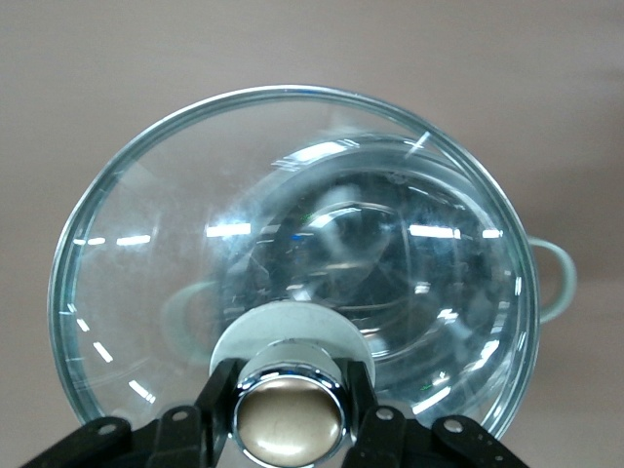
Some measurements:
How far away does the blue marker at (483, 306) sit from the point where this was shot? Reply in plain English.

I can't see the blue marker here.

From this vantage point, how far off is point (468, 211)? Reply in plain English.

In this image, the depth of point (468, 211) is roughly 20.5 centimetres.

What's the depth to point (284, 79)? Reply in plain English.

The distance between the camera and point (284, 79) comes out to 35.7 centimetres.

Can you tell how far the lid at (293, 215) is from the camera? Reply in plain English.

The camera sees the lid at (293, 215) at a depth of 21.6 centimetres.

